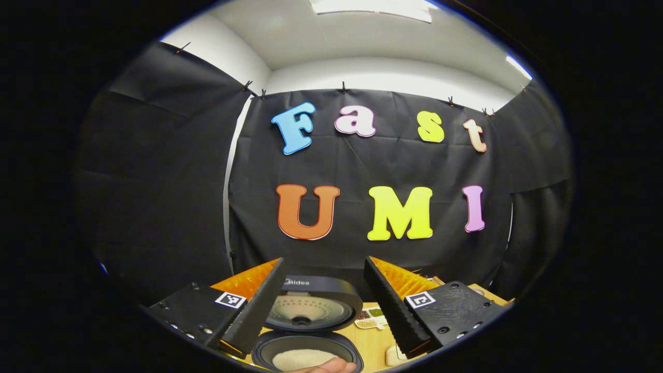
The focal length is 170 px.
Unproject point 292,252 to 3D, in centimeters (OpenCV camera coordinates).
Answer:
(-17.8, 33.9, 71.5)

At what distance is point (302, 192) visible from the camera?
2.545ft

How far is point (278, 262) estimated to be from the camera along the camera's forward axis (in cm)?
12.9

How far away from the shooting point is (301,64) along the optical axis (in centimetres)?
115.1

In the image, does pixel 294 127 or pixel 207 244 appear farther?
pixel 294 127

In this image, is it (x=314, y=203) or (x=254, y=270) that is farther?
(x=314, y=203)

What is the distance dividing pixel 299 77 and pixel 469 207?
1598 millimetres

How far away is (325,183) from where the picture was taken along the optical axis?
0.780m

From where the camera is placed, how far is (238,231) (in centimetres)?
76.0

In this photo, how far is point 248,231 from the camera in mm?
741

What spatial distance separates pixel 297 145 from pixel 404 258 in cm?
84.4

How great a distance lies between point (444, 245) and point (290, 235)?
773mm

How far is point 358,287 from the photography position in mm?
656

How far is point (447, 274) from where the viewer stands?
0.606 m

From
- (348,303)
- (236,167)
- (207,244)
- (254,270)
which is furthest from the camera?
(236,167)

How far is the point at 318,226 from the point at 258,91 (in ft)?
3.707

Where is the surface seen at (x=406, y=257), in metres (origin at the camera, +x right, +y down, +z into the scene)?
(0.369, 0.383, 0.684)
